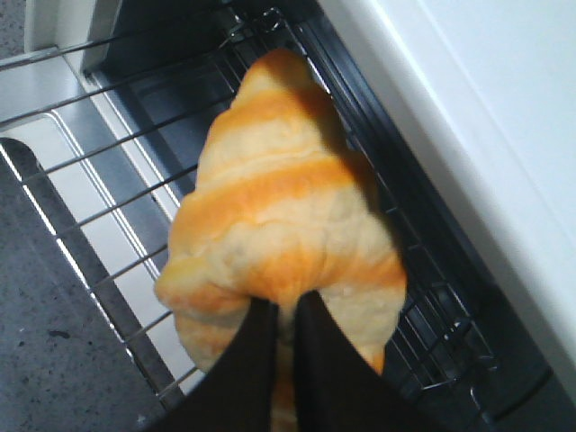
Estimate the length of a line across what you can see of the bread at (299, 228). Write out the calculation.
Actual span: about 7.1 cm
Endpoints: (174, 311), (375, 179)
Span in the image = sqrt((375 - 174)^2 + (311 - 179)^2) = 240 px
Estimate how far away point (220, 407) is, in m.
0.066
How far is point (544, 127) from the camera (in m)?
0.116
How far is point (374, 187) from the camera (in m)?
0.138
